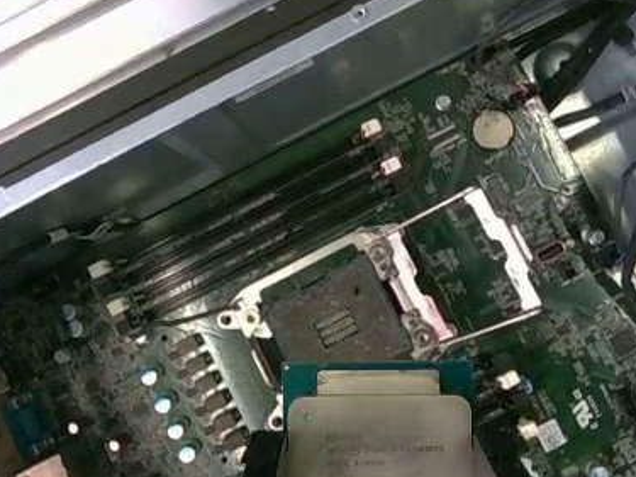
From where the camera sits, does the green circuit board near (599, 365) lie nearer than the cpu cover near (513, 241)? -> No.
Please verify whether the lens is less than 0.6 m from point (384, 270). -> Yes.
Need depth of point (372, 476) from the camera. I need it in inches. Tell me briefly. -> The distance between the lens and point (372, 476) is 6.1 in.
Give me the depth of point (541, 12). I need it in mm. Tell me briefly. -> Measured from the camera, point (541, 12) is 328 mm away.
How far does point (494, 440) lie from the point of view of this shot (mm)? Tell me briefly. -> Measured from the camera, point (494, 440) is 148 mm away.
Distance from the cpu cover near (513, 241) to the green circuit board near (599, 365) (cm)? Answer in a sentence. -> A string stretched from the green circuit board near (599, 365) to the cpu cover near (513, 241) would measure 9.3 cm.
